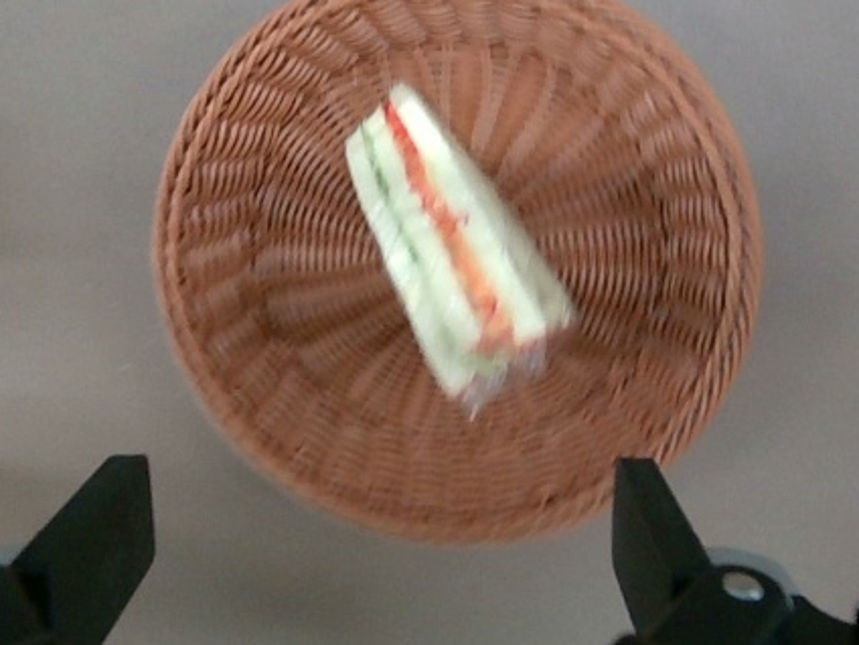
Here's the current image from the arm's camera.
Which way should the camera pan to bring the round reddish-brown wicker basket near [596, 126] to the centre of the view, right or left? Right.
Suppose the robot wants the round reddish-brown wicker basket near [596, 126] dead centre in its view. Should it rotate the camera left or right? Right.
